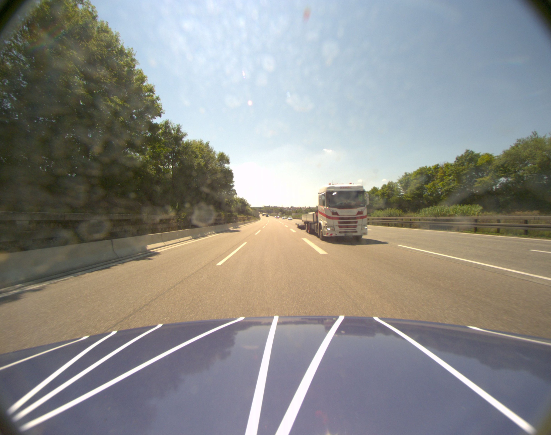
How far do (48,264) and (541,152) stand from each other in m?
50.9

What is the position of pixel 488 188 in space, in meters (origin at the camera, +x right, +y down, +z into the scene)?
(37.58, -5.49, 34.30)

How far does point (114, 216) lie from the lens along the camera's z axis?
9833 millimetres

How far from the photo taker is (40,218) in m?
6.73

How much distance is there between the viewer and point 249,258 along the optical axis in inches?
318

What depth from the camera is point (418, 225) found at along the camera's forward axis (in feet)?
63.6

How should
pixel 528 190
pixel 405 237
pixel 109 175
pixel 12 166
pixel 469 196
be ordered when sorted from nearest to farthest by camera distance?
pixel 12 166 < pixel 109 175 < pixel 405 237 < pixel 528 190 < pixel 469 196

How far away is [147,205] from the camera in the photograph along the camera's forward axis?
14.8 metres

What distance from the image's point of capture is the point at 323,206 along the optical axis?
1464 cm

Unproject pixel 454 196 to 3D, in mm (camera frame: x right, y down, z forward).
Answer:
(43135, -5734, 47021)

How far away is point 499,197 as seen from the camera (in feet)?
111

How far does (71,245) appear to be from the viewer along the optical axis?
24.1 feet

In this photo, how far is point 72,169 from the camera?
950 centimetres

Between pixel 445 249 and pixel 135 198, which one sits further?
pixel 135 198

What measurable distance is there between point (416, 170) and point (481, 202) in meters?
17.7

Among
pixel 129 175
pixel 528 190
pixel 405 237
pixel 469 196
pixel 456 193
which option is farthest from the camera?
pixel 456 193

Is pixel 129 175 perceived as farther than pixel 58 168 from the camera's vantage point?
Yes

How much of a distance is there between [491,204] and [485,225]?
3437cm

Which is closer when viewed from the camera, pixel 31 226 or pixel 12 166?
pixel 31 226

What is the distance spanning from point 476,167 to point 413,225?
31724 millimetres

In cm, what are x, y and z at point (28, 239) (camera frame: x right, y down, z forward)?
(-807, 63, 631)

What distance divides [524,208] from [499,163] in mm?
7966

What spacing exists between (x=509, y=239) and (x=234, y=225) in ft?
94.9
